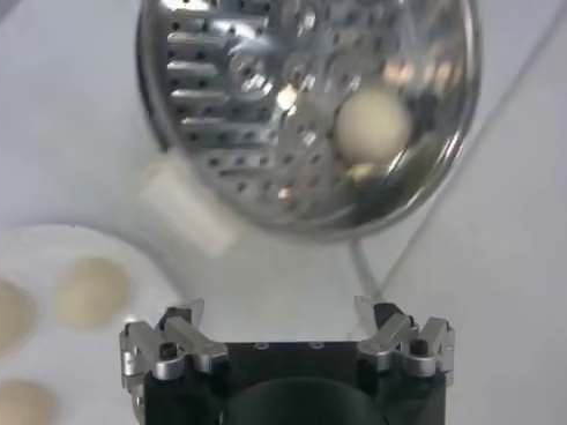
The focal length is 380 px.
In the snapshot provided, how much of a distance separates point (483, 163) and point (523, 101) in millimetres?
125

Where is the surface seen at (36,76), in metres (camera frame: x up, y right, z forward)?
(0.148, -0.269, 0.402)

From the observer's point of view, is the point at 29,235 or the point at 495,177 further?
the point at 495,177

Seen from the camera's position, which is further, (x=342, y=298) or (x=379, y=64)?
(x=342, y=298)

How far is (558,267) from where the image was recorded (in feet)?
2.322

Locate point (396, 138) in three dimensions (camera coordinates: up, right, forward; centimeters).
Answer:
(7.2, 10.9, 37.7)

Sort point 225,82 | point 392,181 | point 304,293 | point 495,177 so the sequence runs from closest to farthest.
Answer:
point 225,82 → point 392,181 → point 304,293 → point 495,177

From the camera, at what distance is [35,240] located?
405mm

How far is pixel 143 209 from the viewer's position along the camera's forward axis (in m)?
0.454

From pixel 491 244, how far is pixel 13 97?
71.0 centimetres

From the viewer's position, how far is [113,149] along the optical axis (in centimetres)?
43.7

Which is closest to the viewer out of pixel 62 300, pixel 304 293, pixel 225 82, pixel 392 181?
pixel 225 82

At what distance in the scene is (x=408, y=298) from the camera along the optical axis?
60.8cm

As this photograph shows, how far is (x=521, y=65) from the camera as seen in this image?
0.628 m

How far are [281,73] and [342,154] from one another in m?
0.099

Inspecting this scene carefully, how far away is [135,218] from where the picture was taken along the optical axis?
45.1cm

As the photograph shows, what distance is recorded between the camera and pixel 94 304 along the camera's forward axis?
43.6 centimetres

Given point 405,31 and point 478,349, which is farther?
point 478,349

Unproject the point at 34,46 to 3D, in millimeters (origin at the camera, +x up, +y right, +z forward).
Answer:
(179, -270, 400)

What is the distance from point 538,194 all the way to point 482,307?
0.217 meters

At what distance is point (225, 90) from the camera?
0.338 meters

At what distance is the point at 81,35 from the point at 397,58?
343 millimetres

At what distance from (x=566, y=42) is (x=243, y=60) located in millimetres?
607
